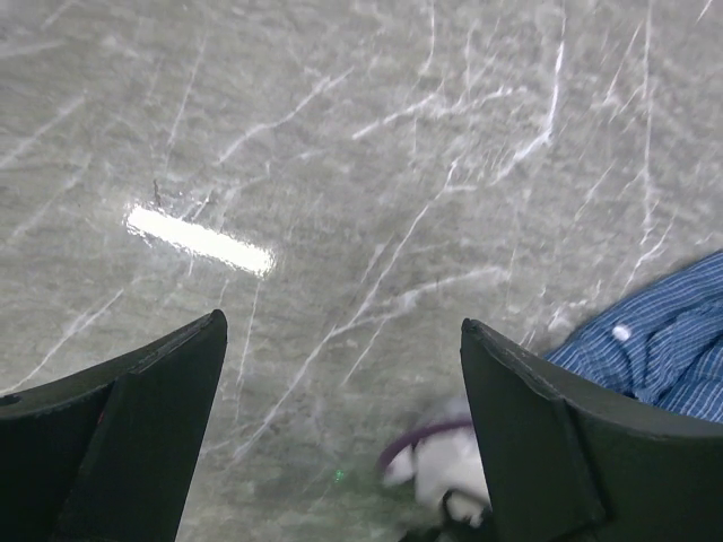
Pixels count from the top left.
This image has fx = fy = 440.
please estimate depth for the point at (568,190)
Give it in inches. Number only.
15.3

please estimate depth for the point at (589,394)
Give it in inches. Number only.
3.3

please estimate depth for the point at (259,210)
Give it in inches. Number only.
12.4

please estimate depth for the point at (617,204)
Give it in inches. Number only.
15.8

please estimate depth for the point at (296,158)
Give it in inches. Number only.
12.8

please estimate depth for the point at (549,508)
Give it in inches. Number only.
3.1

